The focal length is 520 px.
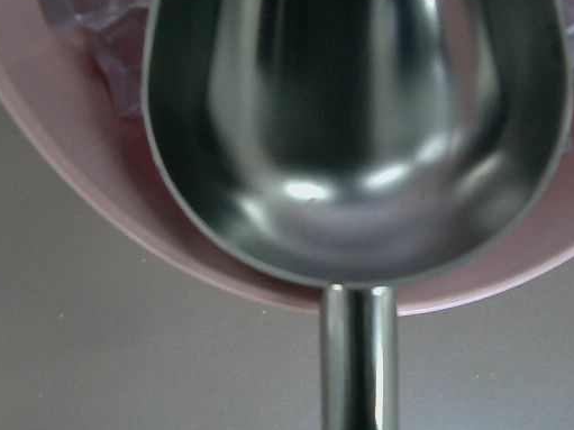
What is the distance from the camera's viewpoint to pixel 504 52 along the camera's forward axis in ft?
0.419

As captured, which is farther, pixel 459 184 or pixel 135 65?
pixel 135 65

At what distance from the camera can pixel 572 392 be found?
270 mm

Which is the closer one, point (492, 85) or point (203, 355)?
point (492, 85)

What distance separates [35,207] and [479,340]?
0.209 m

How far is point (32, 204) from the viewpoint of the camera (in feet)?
0.680

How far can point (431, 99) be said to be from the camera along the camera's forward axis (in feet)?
0.422

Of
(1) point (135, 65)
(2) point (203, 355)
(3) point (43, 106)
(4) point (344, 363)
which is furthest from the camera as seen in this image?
(2) point (203, 355)

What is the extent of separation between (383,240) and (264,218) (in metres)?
0.029

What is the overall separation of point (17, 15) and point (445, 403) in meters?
0.245

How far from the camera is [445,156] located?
127 mm

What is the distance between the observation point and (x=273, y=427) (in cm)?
25.2

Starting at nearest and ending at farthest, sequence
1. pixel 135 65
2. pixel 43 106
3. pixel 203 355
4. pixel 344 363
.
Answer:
pixel 344 363
pixel 43 106
pixel 135 65
pixel 203 355

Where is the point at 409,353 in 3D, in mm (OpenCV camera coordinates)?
(59, 67, 250)

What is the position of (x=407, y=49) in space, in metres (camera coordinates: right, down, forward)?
(0.030, -0.041, 0.129)

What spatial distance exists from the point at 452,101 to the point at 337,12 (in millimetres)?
36

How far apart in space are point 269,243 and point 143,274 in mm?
114

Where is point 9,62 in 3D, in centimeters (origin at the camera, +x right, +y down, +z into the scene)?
(-6.8, -3.7, 13.0)

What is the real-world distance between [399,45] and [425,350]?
6.62 inches

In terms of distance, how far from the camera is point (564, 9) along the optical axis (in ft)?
0.537

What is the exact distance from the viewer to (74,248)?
214 millimetres

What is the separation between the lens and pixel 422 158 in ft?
0.418

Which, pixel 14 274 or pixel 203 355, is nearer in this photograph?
pixel 14 274
